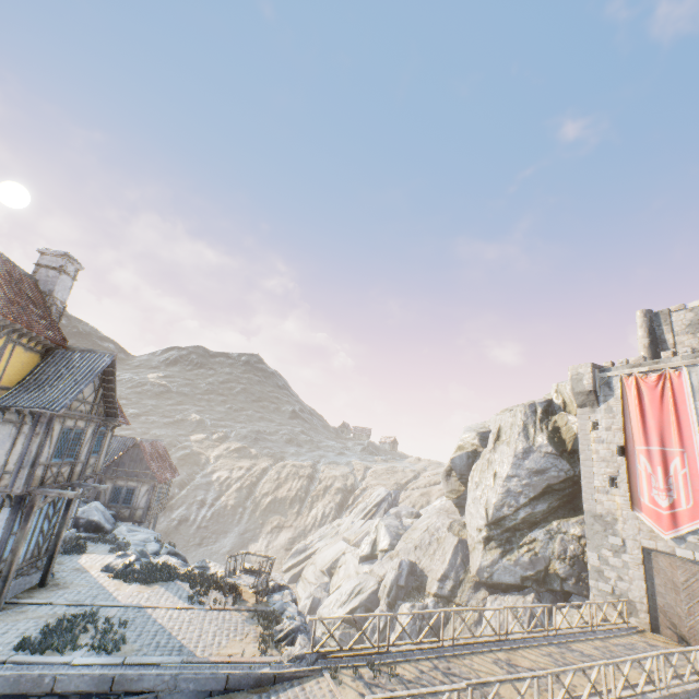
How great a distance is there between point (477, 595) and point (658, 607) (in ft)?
41.0

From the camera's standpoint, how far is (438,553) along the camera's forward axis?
3231 centimetres

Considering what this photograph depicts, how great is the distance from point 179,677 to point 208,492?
52016 mm

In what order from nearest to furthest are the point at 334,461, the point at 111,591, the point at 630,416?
the point at 111,591 < the point at 630,416 < the point at 334,461

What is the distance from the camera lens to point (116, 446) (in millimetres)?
29516

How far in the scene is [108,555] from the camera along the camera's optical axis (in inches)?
758

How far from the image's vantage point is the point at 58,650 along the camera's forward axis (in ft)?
34.8

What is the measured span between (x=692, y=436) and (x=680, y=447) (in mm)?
790

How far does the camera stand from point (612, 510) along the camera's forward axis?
68.2ft

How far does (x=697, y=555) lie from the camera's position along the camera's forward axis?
55.9 feet

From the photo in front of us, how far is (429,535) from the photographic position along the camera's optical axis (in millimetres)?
34938

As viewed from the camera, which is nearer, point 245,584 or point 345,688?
point 345,688

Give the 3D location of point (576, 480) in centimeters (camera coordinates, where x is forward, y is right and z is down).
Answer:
(2466, 1599, 921)

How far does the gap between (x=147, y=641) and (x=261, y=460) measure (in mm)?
64302

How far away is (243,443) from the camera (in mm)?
79812

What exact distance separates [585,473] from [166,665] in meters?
24.0

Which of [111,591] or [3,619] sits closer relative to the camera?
[3,619]

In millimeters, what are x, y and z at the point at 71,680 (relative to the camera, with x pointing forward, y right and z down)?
(9688, -7705, 9188)

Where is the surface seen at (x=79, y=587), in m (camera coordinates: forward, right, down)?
(15.09, -11.67, 10.25)

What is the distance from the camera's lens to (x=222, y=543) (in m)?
47.3

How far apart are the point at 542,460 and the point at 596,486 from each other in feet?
15.0

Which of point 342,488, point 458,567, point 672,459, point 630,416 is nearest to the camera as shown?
point 672,459
